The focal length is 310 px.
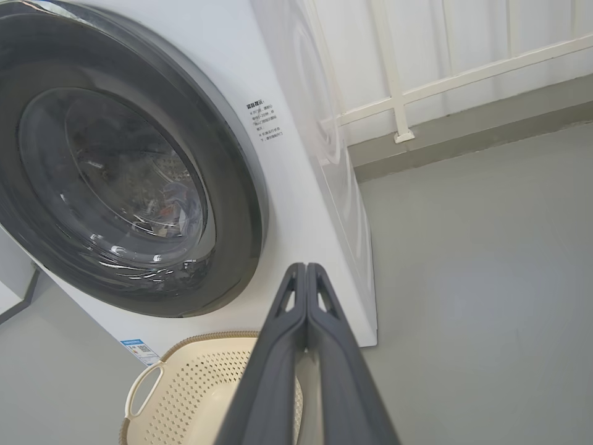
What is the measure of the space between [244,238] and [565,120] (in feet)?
3.773

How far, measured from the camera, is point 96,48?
0.303 m

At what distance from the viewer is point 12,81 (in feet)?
1.142

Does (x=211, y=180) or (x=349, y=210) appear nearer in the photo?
(x=211, y=180)

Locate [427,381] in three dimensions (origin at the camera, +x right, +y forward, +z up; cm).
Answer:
(21.2, 48.4, -25.6)

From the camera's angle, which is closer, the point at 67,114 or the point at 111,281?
the point at 67,114

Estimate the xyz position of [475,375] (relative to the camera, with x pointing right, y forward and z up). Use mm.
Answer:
(280, 463, -238)

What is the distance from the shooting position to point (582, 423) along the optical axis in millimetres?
362

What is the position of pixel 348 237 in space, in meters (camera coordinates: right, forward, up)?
(0.087, 0.495, -0.024)

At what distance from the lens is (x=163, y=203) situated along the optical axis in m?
0.564

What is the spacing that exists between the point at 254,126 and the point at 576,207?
761mm

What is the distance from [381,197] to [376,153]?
7.29 inches

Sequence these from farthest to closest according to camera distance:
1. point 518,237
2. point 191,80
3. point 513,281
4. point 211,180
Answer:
point 518,237 > point 513,281 > point 211,180 > point 191,80

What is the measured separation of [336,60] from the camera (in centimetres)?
104.3

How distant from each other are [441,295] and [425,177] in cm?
53.7

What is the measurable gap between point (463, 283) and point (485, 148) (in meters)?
0.658

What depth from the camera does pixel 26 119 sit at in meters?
0.405

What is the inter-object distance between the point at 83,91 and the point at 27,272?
1696 mm

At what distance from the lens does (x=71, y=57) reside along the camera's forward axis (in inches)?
12.57

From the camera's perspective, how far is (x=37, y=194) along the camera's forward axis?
1.555 feet

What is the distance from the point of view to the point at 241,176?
1.146 feet

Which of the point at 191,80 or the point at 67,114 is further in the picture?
the point at 67,114

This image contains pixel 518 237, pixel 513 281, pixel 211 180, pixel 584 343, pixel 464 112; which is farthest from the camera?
pixel 464 112
